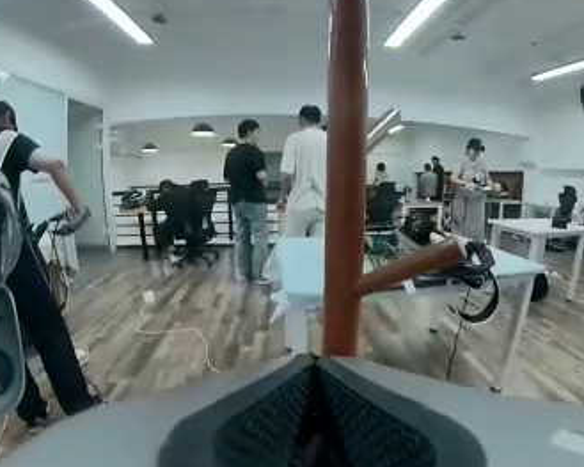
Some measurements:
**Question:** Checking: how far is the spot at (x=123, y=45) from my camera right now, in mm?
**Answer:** It's about 3392mm away.

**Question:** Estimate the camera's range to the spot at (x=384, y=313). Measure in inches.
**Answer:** It's about 84.8in away.

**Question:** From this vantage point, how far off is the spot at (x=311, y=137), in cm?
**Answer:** Approximately 201.6cm.

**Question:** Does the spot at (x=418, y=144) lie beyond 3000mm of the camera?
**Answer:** yep

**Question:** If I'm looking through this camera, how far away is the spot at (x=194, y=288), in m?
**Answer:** Close to 2.900m.

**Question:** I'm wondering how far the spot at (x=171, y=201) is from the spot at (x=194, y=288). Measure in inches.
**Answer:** 51.0in

